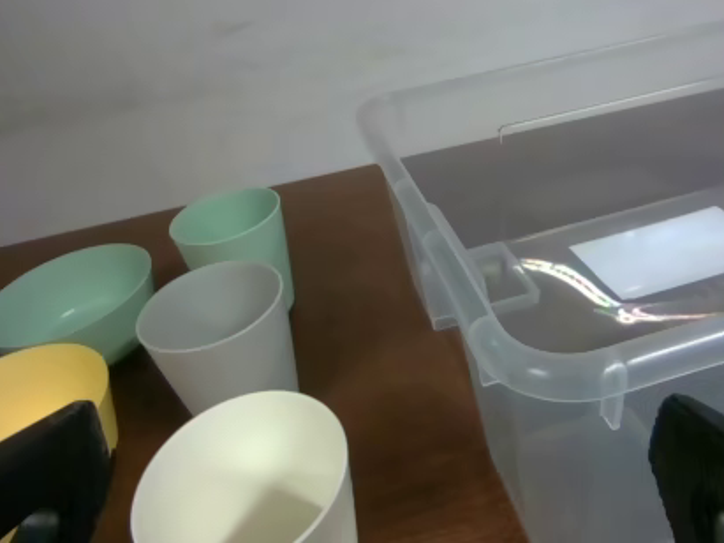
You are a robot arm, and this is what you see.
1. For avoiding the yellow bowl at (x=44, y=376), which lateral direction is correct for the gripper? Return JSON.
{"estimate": "right"}
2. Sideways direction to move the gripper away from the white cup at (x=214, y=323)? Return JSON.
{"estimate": "right"}
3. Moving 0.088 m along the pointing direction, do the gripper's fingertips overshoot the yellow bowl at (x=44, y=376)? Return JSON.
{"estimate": false}
